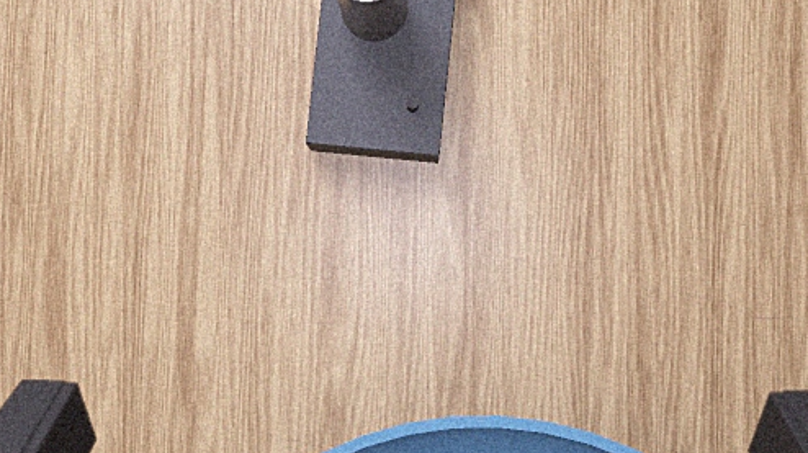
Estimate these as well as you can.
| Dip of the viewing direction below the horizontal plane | 85° |
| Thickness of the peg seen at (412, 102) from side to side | 0.2 inches |
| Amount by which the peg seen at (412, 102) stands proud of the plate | 0.3 inches |
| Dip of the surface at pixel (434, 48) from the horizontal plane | 0° |
